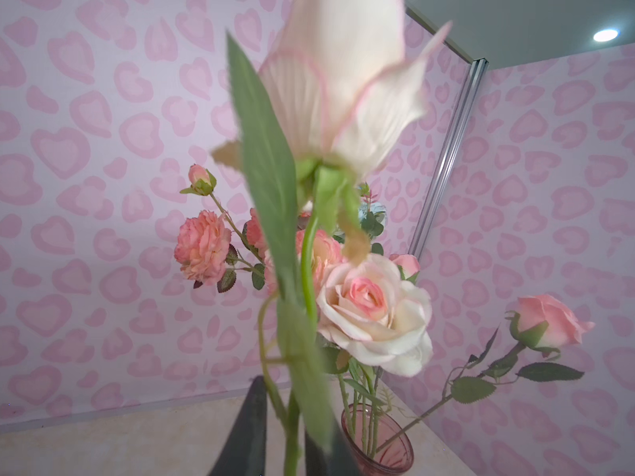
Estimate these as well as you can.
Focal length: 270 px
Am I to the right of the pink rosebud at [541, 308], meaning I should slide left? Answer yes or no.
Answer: No
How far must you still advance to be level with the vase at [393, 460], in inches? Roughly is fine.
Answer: About 5 inches
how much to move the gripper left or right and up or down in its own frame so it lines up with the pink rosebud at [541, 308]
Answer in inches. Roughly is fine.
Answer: 11 inches right and 4 inches down
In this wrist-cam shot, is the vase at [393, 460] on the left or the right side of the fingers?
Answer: Right
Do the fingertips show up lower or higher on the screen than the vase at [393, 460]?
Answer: Higher
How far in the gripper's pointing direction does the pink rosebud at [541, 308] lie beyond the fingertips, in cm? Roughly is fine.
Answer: About 17 centimetres
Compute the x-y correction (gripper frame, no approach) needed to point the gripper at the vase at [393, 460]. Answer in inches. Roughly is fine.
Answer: 6 inches right and 13 inches down
